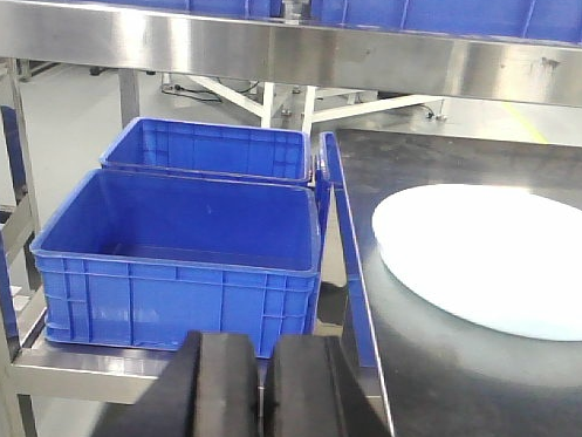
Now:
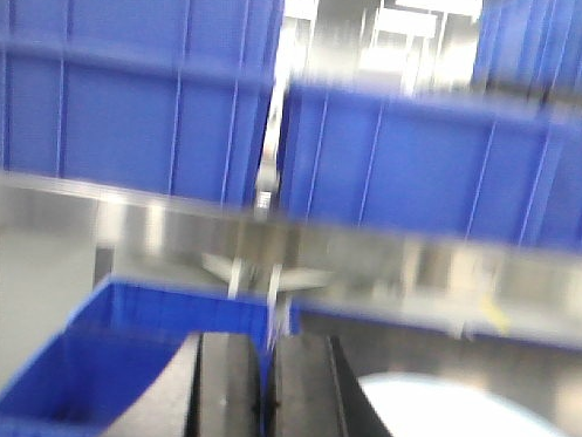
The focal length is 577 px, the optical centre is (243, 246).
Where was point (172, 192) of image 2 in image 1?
[192, 1]
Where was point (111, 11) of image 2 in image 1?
out of view
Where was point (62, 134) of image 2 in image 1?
out of view
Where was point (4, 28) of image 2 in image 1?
out of view
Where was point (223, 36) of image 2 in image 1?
out of view
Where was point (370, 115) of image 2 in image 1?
out of view
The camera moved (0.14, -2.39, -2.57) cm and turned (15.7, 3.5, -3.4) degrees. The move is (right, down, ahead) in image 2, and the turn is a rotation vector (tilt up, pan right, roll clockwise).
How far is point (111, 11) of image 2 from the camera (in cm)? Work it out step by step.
Match in image 1: out of view, so can't triangulate
Estimated depth ≈ 64.2 cm
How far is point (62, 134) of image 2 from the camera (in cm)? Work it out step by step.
Match in image 1: out of view, so can't triangulate
Estimated depth ≈ 66.1 cm
